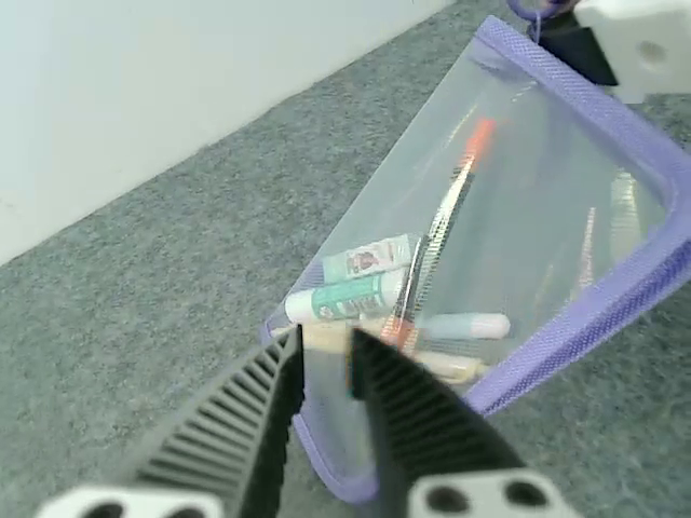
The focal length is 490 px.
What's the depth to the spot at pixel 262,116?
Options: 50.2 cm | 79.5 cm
50.2 cm
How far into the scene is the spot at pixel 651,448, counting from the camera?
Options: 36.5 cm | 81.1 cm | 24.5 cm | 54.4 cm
24.5 cm
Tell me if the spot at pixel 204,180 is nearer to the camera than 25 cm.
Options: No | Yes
No
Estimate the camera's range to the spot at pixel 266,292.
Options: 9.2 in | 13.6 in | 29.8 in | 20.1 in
13.6 in
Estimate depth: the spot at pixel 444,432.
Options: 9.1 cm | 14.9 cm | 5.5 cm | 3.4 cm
9.1 cm
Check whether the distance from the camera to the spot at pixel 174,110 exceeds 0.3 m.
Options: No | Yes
Yes
